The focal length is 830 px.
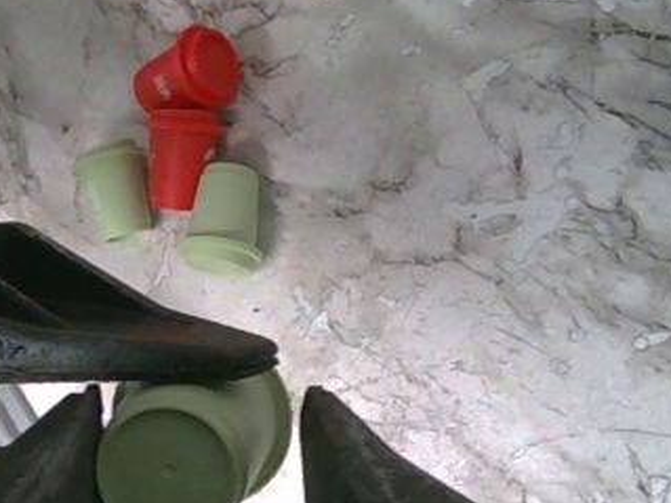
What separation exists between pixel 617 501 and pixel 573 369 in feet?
0.153

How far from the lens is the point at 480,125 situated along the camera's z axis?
32.8 cm

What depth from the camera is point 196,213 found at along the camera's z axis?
0.348m

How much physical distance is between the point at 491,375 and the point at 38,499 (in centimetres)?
24.1

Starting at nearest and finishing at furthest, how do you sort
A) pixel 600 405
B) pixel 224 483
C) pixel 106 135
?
pixel 224 483
pixel 600 405
pixel 106 135

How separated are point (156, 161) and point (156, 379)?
0.237 meters

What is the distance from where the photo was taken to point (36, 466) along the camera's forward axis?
0.098 meters

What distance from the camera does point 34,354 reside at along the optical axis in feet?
0.424

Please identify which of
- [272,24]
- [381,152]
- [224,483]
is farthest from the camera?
[272,24]

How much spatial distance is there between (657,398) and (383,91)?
0.509 ft

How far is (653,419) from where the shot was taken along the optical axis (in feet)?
0.944

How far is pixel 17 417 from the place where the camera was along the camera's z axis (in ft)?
1.364

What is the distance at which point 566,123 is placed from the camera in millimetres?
314

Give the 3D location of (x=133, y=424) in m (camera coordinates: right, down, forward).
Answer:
(-0.032, 0.027, 0.126)

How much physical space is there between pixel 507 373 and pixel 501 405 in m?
0.012

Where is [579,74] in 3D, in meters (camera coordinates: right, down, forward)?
(0.086, -0.062, 0.315)

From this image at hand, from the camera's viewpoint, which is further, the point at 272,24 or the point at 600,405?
the point at 272,24

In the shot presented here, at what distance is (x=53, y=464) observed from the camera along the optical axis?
3.99 inches

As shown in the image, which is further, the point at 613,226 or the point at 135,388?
the point at 613,226

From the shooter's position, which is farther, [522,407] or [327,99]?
[327,99]

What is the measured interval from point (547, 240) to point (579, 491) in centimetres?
8.8

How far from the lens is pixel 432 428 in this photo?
31.9 cm

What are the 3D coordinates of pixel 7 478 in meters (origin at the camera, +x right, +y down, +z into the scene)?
(-0.039, 0.027, 0.093)
